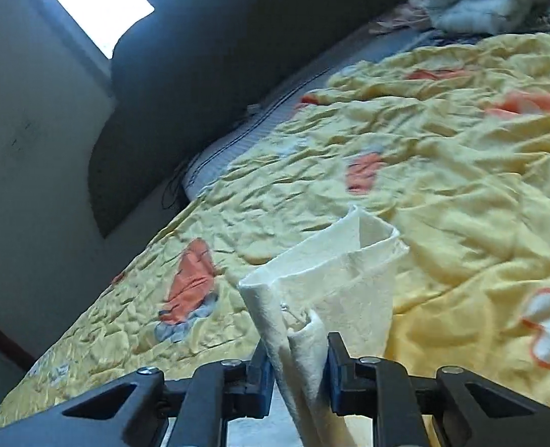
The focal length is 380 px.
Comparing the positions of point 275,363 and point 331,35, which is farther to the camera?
point 331,35

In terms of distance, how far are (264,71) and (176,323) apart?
1.212 meters

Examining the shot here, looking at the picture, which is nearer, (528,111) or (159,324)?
(528,111)

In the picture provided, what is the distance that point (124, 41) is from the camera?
1.222 metres

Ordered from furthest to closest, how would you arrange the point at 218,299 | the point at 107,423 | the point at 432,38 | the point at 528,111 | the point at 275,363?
the point at 432,38
the point at 218,299
the point at 528,111
the point at 275,363
the point at 107,423

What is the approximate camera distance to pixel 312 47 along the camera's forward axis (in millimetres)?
1424

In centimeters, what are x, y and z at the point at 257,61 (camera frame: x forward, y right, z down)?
(138.1, -7.4, -63.1)

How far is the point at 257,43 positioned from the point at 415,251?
1332mm

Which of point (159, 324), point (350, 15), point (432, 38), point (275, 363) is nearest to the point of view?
point (275, 363)

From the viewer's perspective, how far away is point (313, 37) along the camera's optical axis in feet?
4.639

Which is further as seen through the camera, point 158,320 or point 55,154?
point 55,154

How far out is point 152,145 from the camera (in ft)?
4.465

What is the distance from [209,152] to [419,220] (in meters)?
1.008

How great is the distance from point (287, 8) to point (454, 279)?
144.7cm

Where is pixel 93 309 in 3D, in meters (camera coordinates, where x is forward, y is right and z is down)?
(0.708, -0.380, 0.169)

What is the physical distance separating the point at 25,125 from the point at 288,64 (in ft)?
3.530

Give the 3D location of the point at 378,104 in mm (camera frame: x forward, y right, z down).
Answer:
(485, 138, -164)

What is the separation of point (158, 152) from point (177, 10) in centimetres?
55.6

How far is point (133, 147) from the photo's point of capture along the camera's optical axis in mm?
1345

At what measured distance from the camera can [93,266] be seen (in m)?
1.434

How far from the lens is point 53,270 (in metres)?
1.386

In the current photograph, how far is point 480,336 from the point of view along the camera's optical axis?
0.178 meters

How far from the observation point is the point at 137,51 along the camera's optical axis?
124.7 cm
